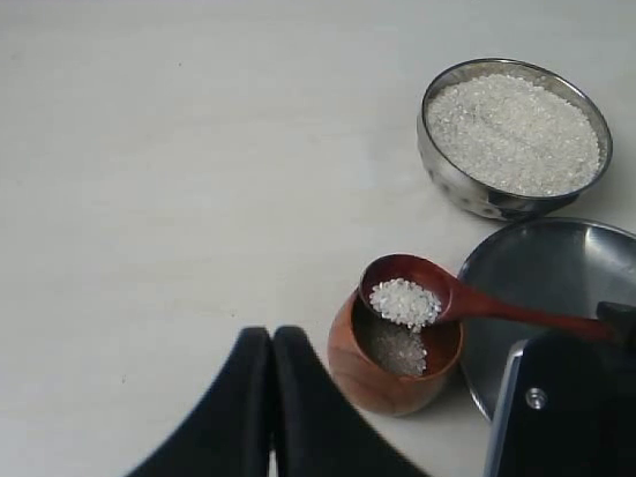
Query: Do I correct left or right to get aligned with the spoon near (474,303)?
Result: Right
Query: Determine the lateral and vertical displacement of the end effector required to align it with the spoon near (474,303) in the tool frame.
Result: Right: 0.118 m, down: 0.087 m
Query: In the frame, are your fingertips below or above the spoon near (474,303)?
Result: Below
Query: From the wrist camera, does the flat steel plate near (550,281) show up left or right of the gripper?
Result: Right
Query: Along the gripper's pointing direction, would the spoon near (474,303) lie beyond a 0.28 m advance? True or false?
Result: False
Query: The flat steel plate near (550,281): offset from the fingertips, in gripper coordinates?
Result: Right: 0.208 m, down: 0.118 m, forward: 0.277 m
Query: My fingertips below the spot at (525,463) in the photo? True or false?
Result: False
